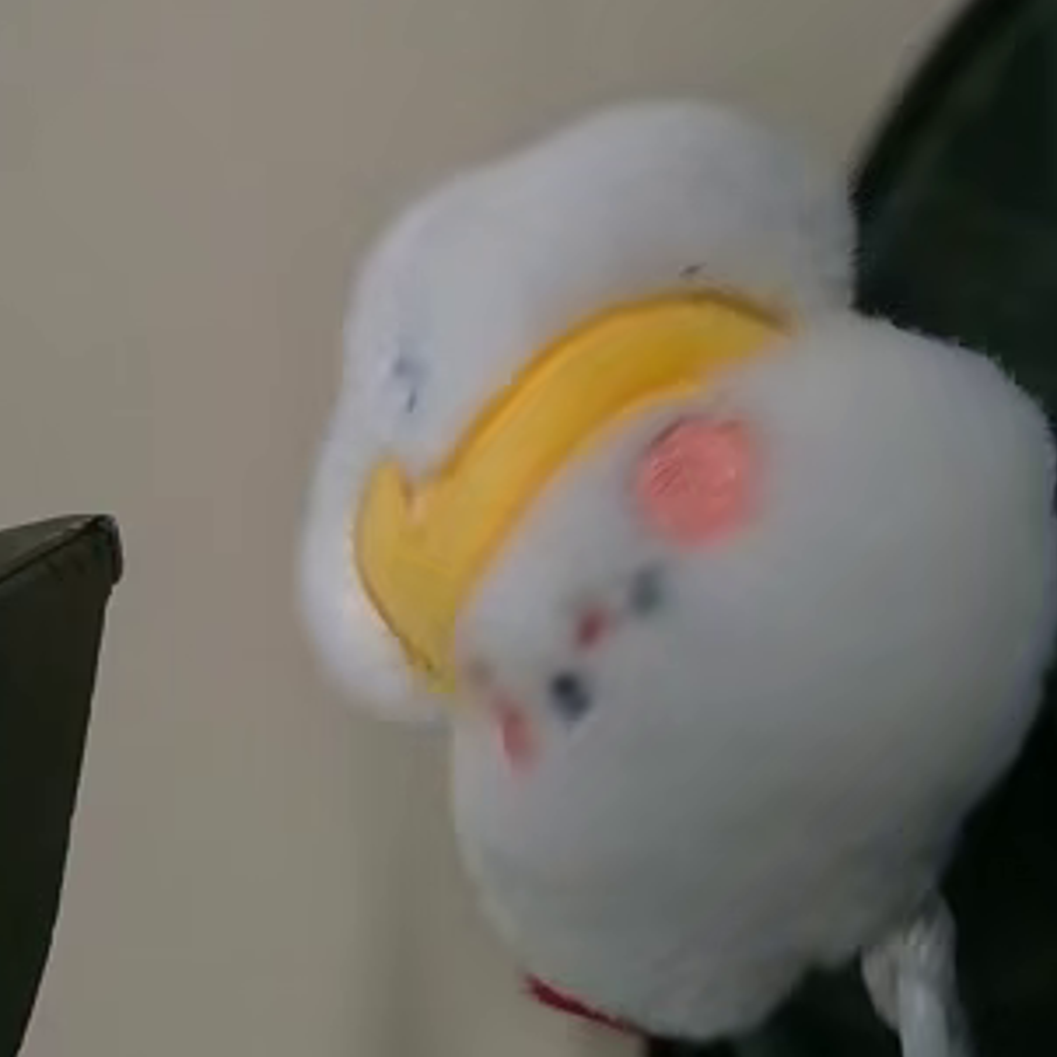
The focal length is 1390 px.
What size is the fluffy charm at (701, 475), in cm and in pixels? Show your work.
Physical span ≈ 6.6 cm
Edge pixels: (598, 1015), (768, 132)
Span in the image = √((768 − 598)² + (1015 − 132)²) = 899 px
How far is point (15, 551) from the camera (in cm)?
9.4
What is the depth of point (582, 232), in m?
0.100
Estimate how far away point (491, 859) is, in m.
0.091
